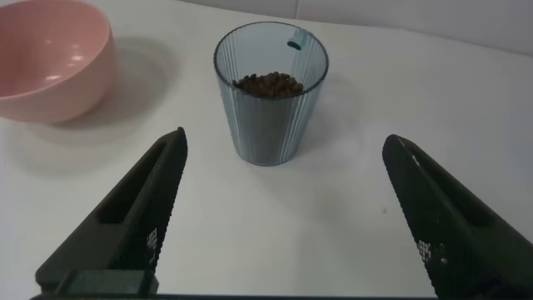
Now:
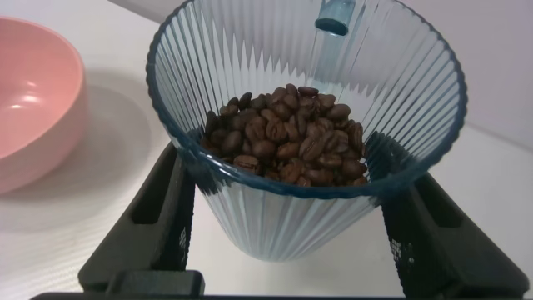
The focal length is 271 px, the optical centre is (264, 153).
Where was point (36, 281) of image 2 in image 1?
[101, 169]
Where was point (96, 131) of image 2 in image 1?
[126, 76]
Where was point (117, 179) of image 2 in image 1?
[146, 106]
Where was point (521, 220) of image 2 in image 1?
[496, 107]
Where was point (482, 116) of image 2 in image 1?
[461, 25]
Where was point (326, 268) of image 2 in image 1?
[312, 151]
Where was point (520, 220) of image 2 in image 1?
[496, 107]
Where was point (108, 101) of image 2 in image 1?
[132, 55]
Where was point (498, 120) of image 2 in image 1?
[476, 26]
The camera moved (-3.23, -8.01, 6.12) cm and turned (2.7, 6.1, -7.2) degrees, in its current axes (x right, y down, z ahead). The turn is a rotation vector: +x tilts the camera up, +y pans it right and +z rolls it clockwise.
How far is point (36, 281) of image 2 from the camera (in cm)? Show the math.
In image 1: (101, 169)
Lens distortion: small
With the camera's turn undone = (101, 169) rotated by (-2.7, -6.1, 7.2) degrees = (57, 159)
Shift in y = 159 − 281 = -122 px
Pixels from centre = 159 − 153 = 6 px
Depth = (focal length × move down − pixels from centre × move ahead) / shift = (271 × (-8.01) − 6 × 6.12) / (-122) = (-2170.71 − 36.72) / (-122) = -2207.43 / (-122) = 18.1 cm
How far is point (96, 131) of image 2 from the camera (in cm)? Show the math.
In image 1: (126, 76)
Lens distortion: small
With the camera's turn undone = (126, 76) rotated by (-2.7, -6.1, 7.2) degrees = (101, 66)
Shift in y = 66 − 131 = -65 px
Pixels from centre = 66 − 153 = -87 px
Depth = (focal length × move down − pixels from centre × move ahead) / shift = (271 × (-8.01) − (-87) × 6.12) / (-65) = (-2170.71 − (-532.44)) / (-65) = -1638.27 / (-65) = 25.2 cm
